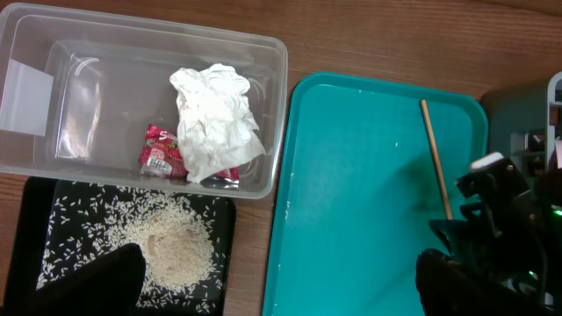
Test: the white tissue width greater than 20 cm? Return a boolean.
False

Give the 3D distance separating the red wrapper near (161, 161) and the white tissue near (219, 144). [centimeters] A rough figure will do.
8

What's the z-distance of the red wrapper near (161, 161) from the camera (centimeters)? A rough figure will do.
38

